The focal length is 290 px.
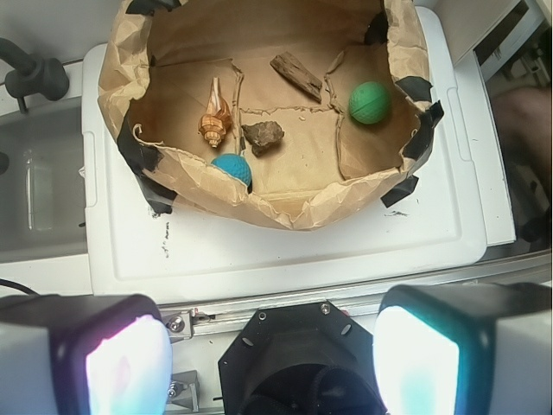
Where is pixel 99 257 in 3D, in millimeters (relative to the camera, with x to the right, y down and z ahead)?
(-169, 47, 290)

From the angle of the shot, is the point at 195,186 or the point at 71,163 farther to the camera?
the point at 71,163

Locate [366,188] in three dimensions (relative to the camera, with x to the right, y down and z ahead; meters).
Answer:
(0.059, -0.013, 0.161)

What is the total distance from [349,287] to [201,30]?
0.30m

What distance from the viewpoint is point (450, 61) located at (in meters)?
0.30

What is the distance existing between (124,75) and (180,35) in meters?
0.11

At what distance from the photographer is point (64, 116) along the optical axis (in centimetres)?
31.2

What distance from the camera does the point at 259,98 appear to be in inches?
11.84

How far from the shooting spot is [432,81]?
0.30 meters

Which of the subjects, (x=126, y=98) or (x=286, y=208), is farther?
(x=286, y=208)

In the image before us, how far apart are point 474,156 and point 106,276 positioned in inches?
16.03

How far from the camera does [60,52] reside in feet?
1.01

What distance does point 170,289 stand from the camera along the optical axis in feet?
0.93

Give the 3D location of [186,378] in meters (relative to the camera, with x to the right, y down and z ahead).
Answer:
(-0.074, 0.161, 0.267)

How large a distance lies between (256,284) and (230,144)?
0.471 feet

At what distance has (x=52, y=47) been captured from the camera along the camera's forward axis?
29.9cm

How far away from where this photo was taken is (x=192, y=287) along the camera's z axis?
0.928 feet

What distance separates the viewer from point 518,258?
277mm

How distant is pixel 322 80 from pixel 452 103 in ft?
0.47

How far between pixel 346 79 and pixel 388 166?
0.10 m
